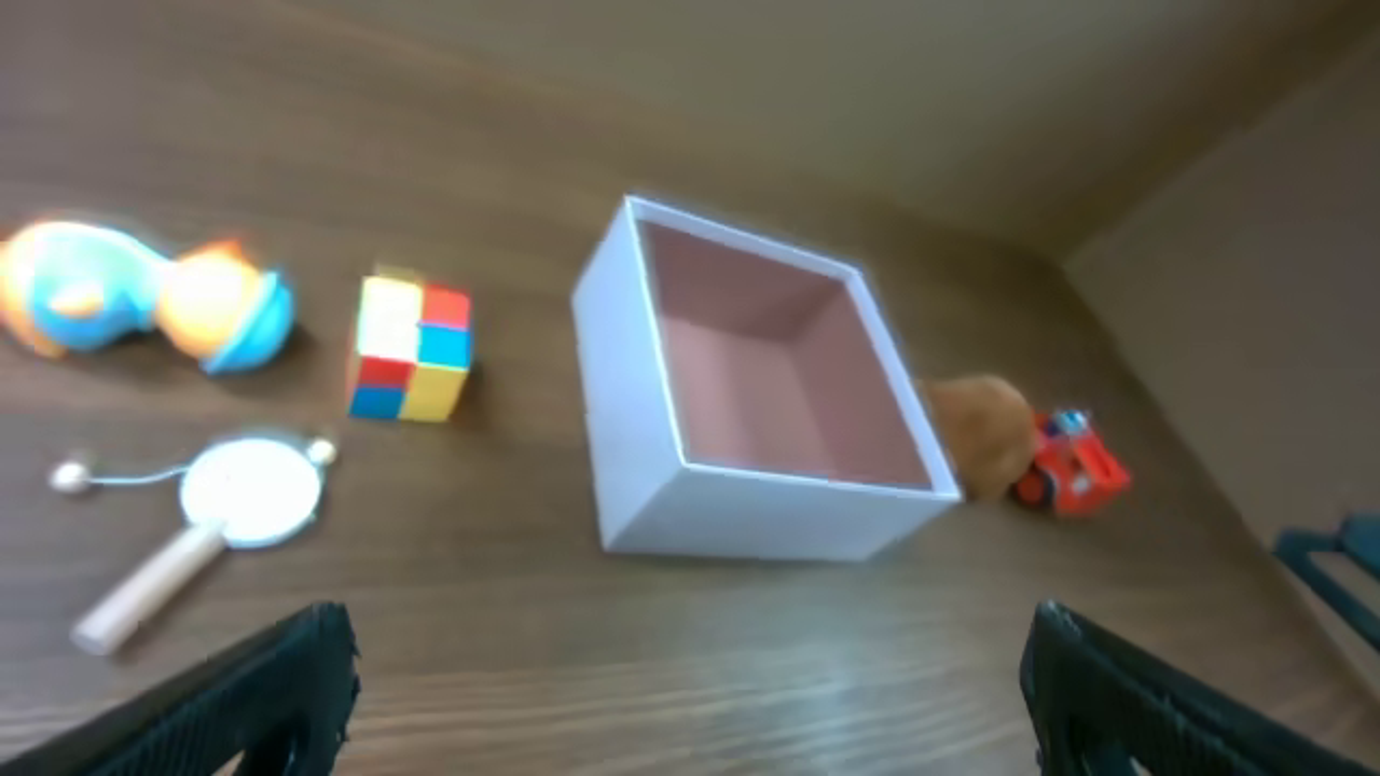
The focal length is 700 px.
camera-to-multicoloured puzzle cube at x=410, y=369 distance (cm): 33
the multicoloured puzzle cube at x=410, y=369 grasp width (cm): 5
